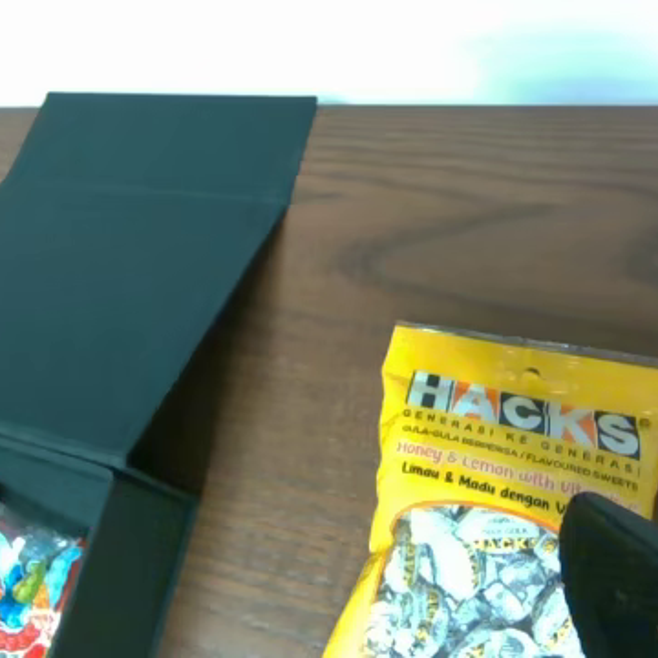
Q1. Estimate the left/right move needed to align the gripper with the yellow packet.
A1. 102mm right.

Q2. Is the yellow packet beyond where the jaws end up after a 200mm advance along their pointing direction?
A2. No.

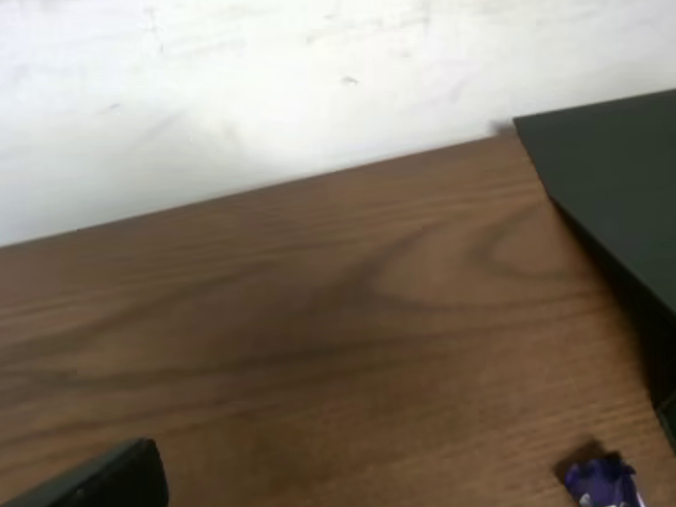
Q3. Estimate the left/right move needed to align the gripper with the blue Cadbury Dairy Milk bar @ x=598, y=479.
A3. 88mm right.

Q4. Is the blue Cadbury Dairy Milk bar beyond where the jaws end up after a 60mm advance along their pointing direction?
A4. Yes.

